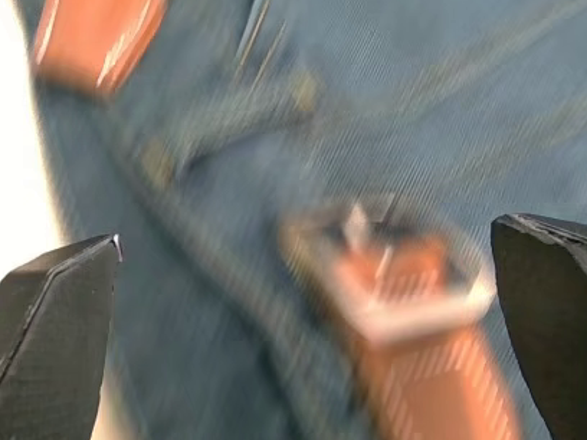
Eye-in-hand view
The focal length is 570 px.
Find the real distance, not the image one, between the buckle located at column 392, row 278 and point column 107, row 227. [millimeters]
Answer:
80 mm
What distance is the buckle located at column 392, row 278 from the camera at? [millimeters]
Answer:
142 mm
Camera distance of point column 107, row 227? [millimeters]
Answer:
158 mm
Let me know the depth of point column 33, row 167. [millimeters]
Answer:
167 mm
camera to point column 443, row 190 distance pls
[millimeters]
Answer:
166 mm
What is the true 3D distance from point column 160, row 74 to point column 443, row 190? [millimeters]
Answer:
97 mm
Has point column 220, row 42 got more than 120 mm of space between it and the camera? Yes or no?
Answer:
Yes
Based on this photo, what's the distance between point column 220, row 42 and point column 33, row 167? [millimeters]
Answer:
74 mm
